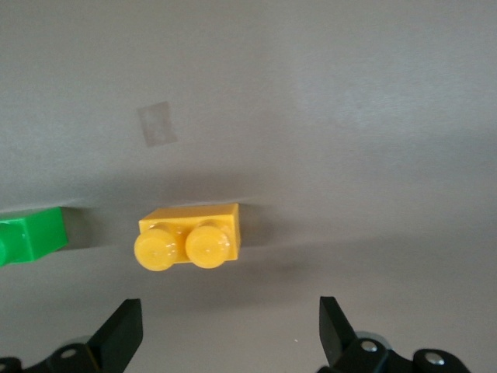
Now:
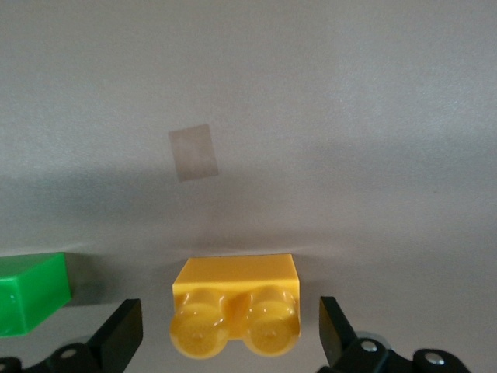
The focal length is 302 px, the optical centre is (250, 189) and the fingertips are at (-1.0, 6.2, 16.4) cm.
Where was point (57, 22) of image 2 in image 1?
[46, 24]
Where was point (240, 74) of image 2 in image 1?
[191, 61]
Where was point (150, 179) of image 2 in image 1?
[124, 146]
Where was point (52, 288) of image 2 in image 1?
[52, 232]
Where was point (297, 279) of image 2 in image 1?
[233, 215]
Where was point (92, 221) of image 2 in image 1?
[81, 181]
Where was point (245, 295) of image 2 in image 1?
[193, 227]
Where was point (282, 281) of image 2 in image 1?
[221, 216]
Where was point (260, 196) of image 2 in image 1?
[211, 157]
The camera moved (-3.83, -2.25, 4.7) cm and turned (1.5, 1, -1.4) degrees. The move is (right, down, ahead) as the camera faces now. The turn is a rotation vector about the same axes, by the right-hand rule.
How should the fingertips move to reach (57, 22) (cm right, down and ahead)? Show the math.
Match in image 1: (46, 24)
Lens distortion: small
Corrected for the turn = (46, 24) rotated by (-1.5, -1, 1.4) degrees = (45, 27)
Parallax in x = 45 − 57 = -12 px
Pixels from centre = 45 − 250 = -205 px
Depth = (focal length × move right − pixels from centre × move ahead) / parallax = (302 × (-3.83) − (-205) × 4.7) / (-12) = (-1156.66 − (-963.5)) / (-12) = -193.16 / (-12) = 16.1 cm
Right of the camera ≈ -10.5 cm
Down from the camera ≈ -9.1 cm
From the fingertips = (right, down, depth) − fingertips = (-10.5, -9.1, 16.1) − (-1.0, 6.2, 16.4) = (-9.5, -15.3, -0.3) cm
Between the fingers? no
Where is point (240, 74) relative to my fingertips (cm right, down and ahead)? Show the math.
Match in image 1: (191, 61)
Lens distortion: small
Corrected for the turn = (191, 61) rotated by (-1.5, -1, 1.4) degrees = (189, 68)
Parallax in x = 189 − 240 = -51 px
Pixels from centre = 189 − 250 = -61 px
Depth = (focal length × move right − pixels from centre × move ahead) / parallax = (302 × (-3.83) − (-61) × 4.7) / (-51) = (-1156.66 − (-286.7)) / (-51) = -869.96 / (-51) = 17.1 cm
Right of the camera = (x − centre x) × depth / focal length = (240 − 250) × 17.1 / 302 = -0.6 cm
Down from the camera = (y − centre y) × depth / focal length = (74 − 189) × 17.1 / 302 = -6.5 cm
From the fingertips = (right, down, depth) − fingertips = (-0.6, -6.5, 17.1) − (-1.0, 6.2, 16.4) = (0.4, -12.7, 0.7) cm
Between the fingers? no
